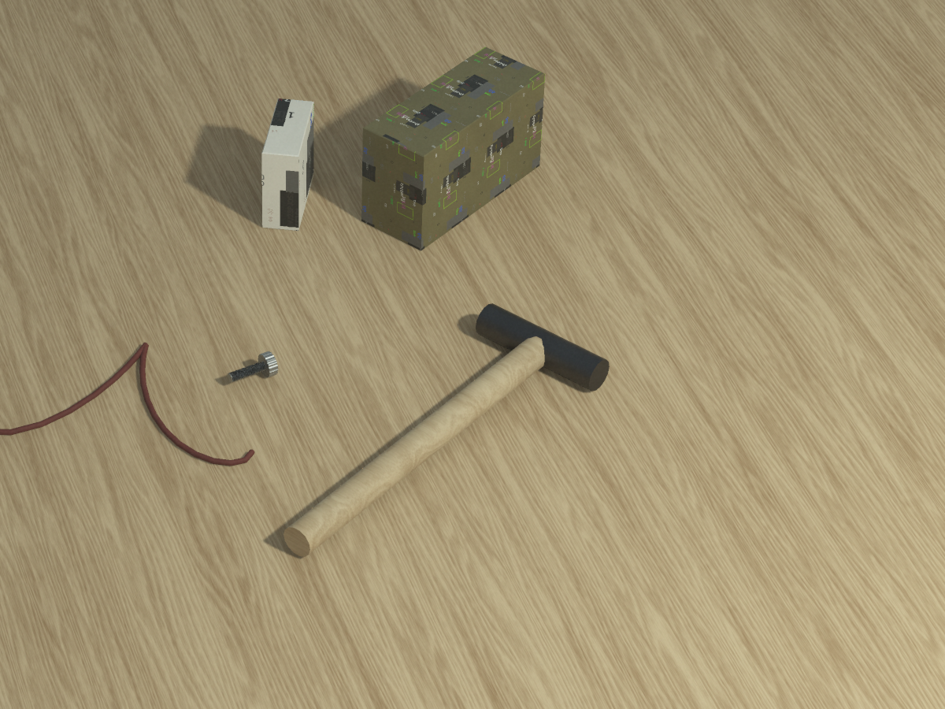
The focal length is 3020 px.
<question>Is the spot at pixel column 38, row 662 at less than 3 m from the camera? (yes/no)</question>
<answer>yes</answer>
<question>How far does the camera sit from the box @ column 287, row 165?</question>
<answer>2.45 m</answer>
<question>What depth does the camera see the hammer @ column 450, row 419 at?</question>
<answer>2.27 m</answer>
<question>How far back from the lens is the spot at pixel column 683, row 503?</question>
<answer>2.24 m</answer>
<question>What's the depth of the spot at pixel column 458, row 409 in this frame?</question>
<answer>2.28 m</answer>
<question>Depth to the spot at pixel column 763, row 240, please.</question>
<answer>2.50 m</answer>
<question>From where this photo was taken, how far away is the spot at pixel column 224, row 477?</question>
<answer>2.24 m</answer>
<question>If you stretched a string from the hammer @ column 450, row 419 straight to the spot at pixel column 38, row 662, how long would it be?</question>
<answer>0.37 m</answer>
